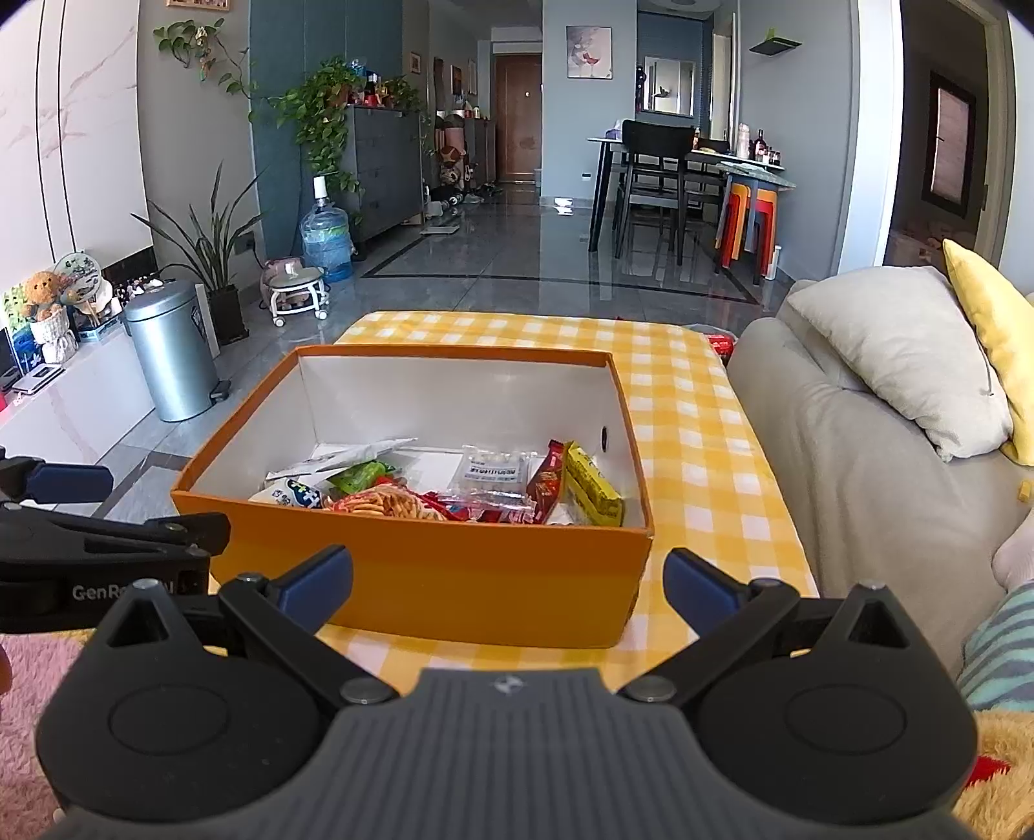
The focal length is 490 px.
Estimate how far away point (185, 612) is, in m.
0.072
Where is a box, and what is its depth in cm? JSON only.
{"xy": [453, 581], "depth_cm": 26.3}
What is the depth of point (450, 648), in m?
0.296
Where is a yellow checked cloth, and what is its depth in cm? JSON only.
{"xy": [716, 500], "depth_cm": 41.4}
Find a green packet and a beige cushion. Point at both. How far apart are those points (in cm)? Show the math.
Green packet: pixel (353, 477), depth ≈ 38.4 cm
Beige cushion: pixel (899, 327), depth ≈ 53.9 cm
Difference in the image plane ≈ 73.5 cm
Depth difference = 53.9 − 38.4 = 15.5 cm
Straight-line distance = √(difference in the image plane² + depth difference²) = √(73.5² + 15.5²) = 75.1 cm
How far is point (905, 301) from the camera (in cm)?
56.3
